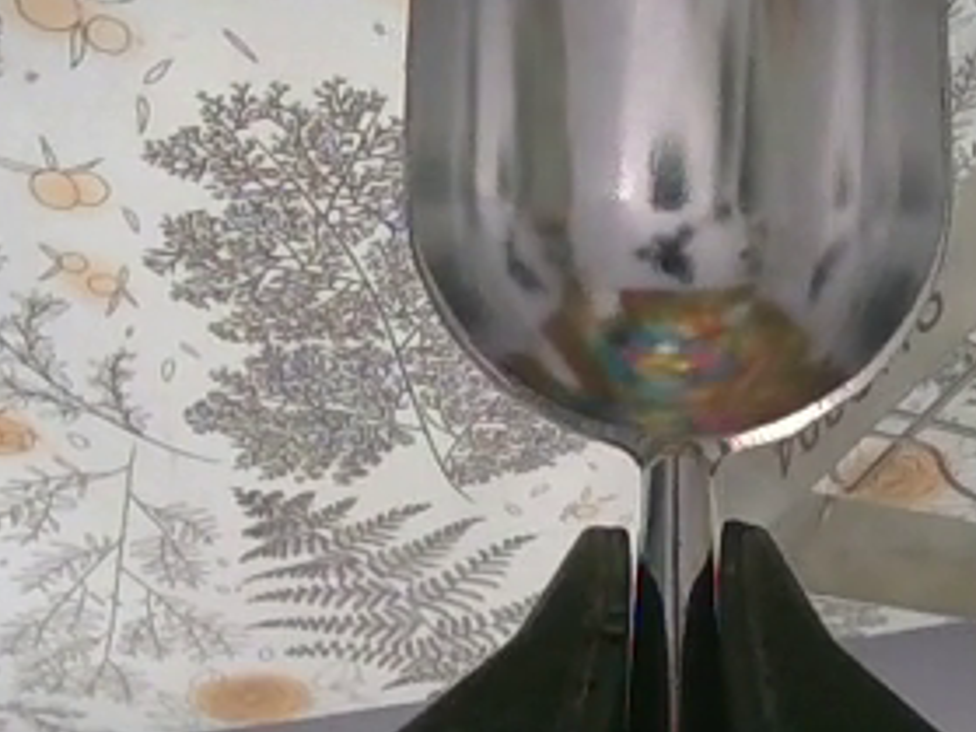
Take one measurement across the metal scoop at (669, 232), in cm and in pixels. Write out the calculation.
Actual span ≈ 4.5 cm
Opposite edges: (411, 232), (942, 232)
Span in pixels = 942 − 411 = 531 px
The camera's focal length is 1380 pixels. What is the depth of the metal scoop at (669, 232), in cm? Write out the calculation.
Depth = focal length × actual span / span in pixels = 1380 × 4.5 / 531 = 11.7 cm
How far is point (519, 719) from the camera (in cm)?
8.9
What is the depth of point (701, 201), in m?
0.108
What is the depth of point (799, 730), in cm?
8.7
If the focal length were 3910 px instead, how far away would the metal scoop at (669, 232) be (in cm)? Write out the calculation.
Depth = focal length × actual span / span in pixels = 3910 × 4.5 / 531 = 33.1 cm
